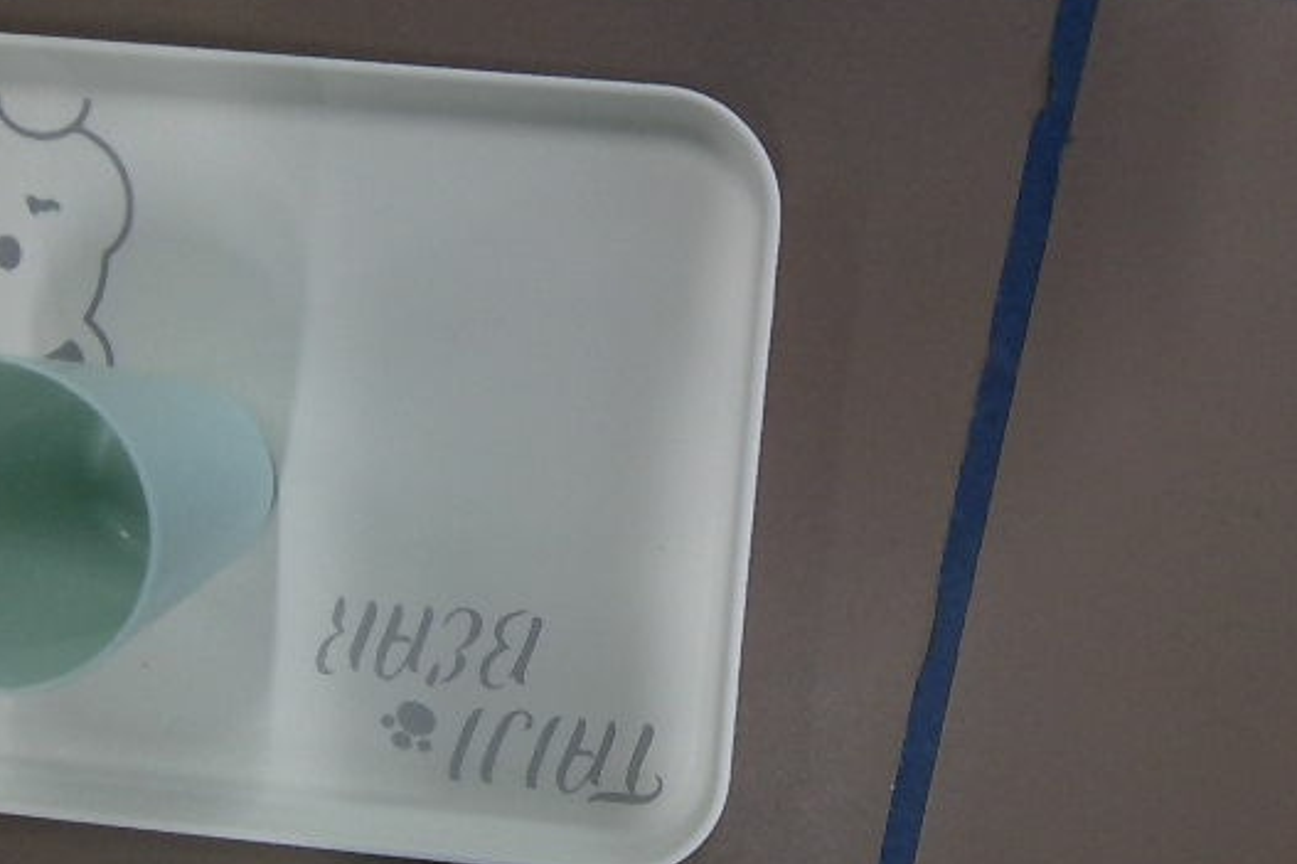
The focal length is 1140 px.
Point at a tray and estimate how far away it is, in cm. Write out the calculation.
Location: (478, 291)
Opposite edges: (304, 841), (365, 64)
Size in the image = √((365 - 304)² + (841 - 64)²) = 779 px
Actual size ≈ 22.2 cm
Distance = focal length · actual size / size in the image = 1140 · 22.2 / 779 = 32.5 cm
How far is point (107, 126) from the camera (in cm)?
31.5
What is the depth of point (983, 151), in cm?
30.9
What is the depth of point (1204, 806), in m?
0.330
